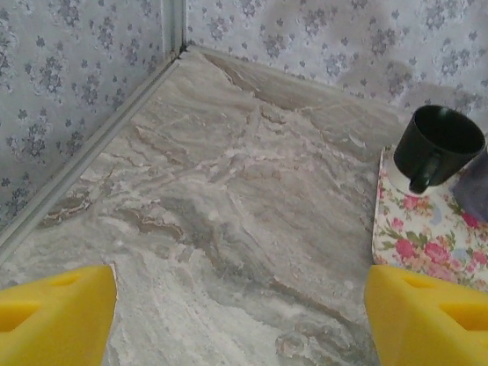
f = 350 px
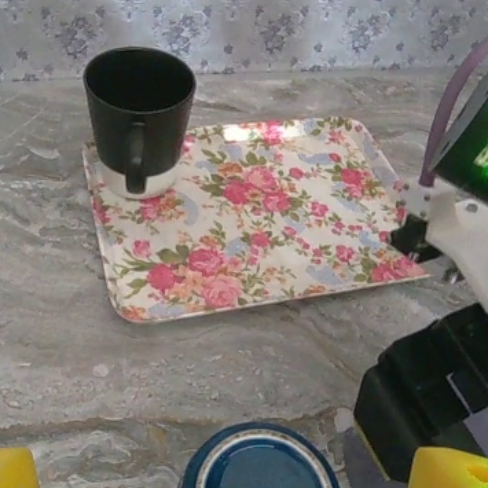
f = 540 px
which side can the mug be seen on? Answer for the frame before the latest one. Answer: Right.
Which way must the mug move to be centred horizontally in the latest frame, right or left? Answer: Right.
